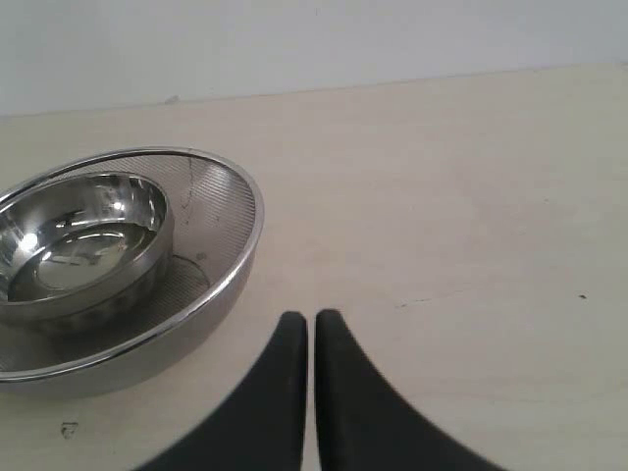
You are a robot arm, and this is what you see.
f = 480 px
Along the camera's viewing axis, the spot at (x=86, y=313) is 29.5 centimetres out.
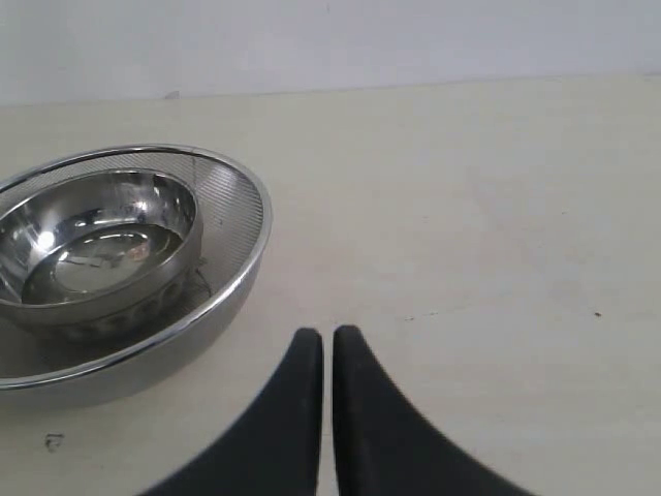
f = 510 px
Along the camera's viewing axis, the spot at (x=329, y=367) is 9.3 centimetres out.
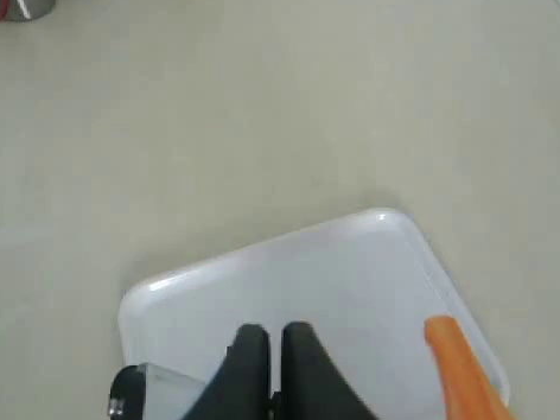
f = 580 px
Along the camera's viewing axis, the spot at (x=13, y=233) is 50.6 centimetres out.
